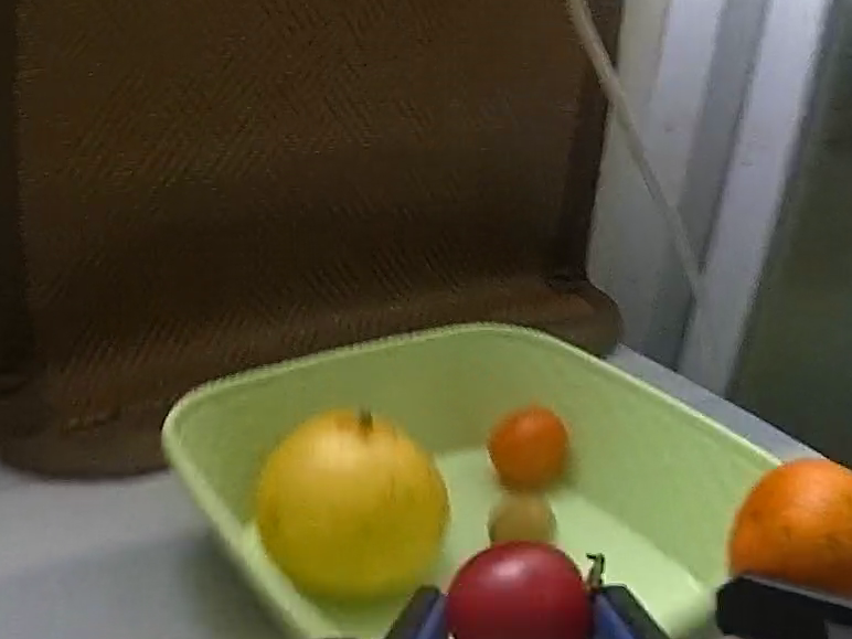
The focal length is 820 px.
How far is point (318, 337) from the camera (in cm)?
40.6
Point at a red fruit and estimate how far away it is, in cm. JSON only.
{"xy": [514, 605], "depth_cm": 12.9}
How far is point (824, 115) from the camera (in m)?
0.441
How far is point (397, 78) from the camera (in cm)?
36.8
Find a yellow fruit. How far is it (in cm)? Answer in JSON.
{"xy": [349, 501], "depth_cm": 23.3}
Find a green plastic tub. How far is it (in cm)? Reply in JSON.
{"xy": [650, 496], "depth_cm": 30.9}
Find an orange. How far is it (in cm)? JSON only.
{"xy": [526, 446], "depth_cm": 31.5}
